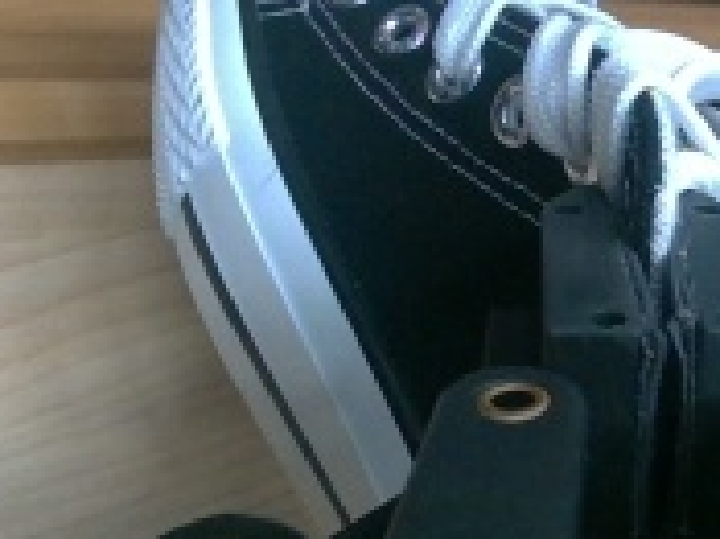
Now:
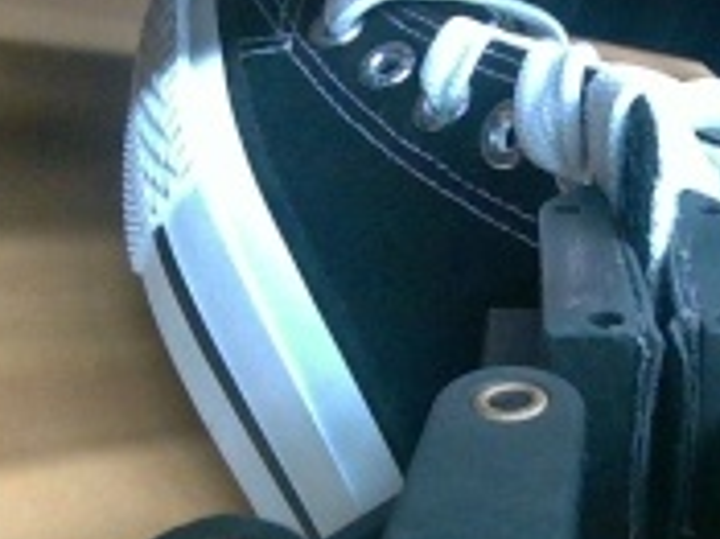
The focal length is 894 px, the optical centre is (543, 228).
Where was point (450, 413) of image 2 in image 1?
on the gripper
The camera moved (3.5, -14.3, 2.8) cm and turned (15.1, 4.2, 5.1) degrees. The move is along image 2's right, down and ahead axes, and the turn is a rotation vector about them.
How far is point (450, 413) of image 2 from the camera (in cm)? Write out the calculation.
Match in image 1: it moves with the camera, so can't triangulate
Depth: about 7.2 cm
